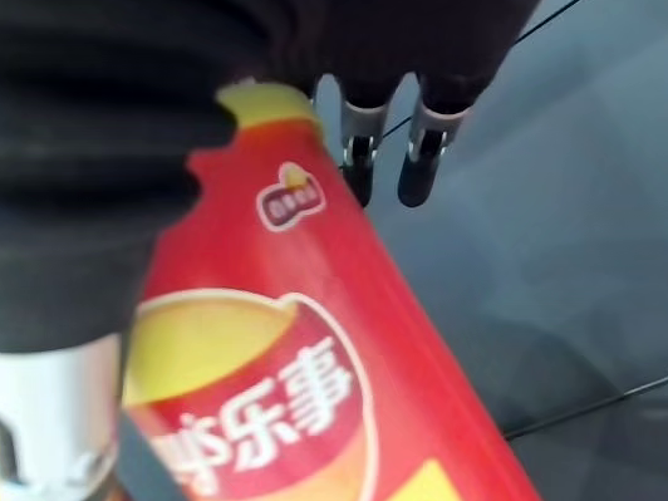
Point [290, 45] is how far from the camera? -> About 68mm.
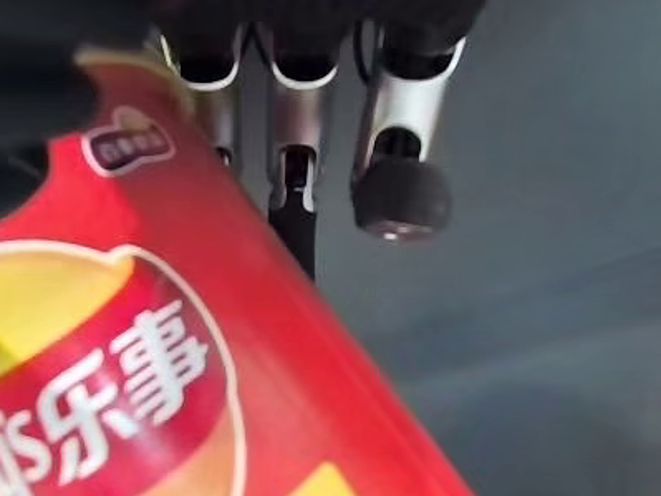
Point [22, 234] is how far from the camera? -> About 69mm.
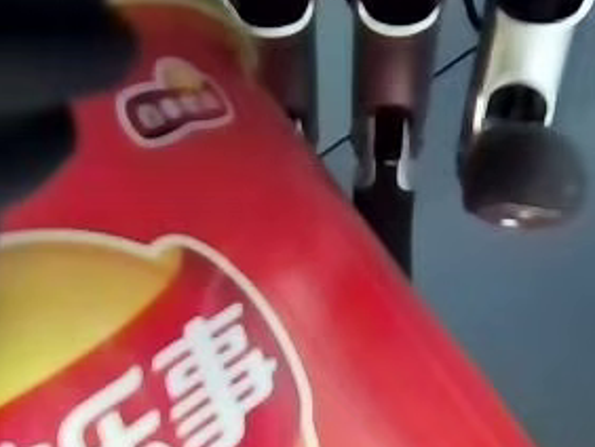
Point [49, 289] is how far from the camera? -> About 72mm.
